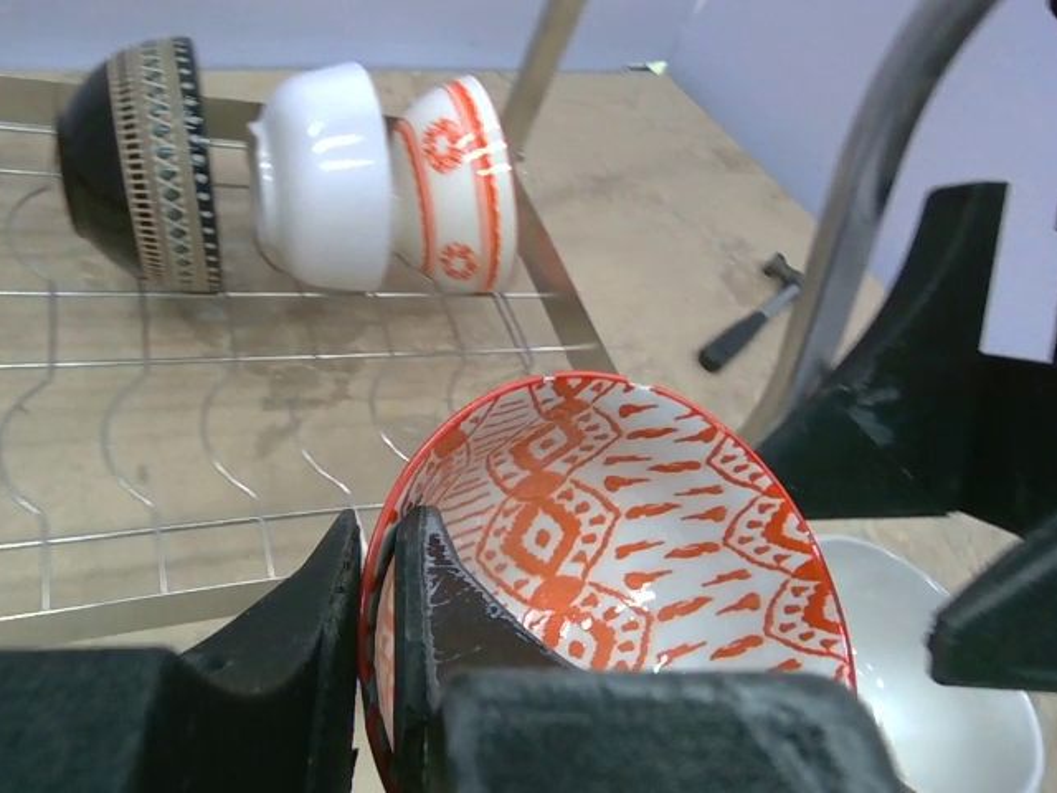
The longest visible dimension of the white bowl at pixel (321, 169) is 10 centimeters.
The white bowl at pixel (321, 169) has a width of 6 centimeters.
The white bowl at pixel (321, 169) lies at roughly 31 centimeters from the camera.
A straight line from the white bowl at pixel (321, 169) to the orange-patterned bowl at pixel (628, 529) would be 21 centimeters long.
By my estimate, the patterned bowl at pixel (131, 132) is 27 centimeters from the camera.
